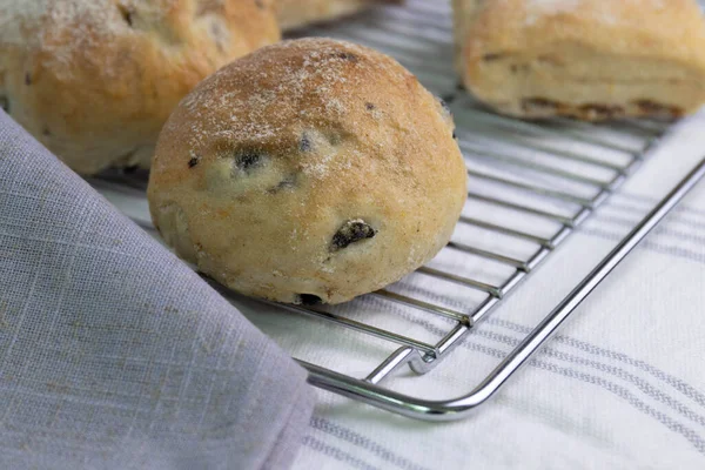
the round bread roll at pixel <307, 173> grasp width (centimetres) = 9
measured depth of the round bread roll at pixel <307, 173> (centimetres) = 38
the dark olive chunk at pixel <351, 234> observed depth (centimetres) = 38
